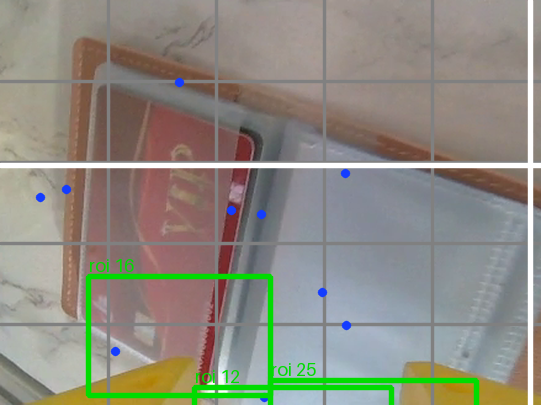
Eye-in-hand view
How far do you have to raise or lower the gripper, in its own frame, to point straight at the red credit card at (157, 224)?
up 0.4 cm
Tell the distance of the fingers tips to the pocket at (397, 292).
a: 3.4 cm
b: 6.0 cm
a: 3.4 cm
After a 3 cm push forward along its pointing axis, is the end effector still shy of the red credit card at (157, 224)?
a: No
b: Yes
b: Yes
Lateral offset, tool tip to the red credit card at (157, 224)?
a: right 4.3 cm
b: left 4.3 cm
b: left 4.3 cm
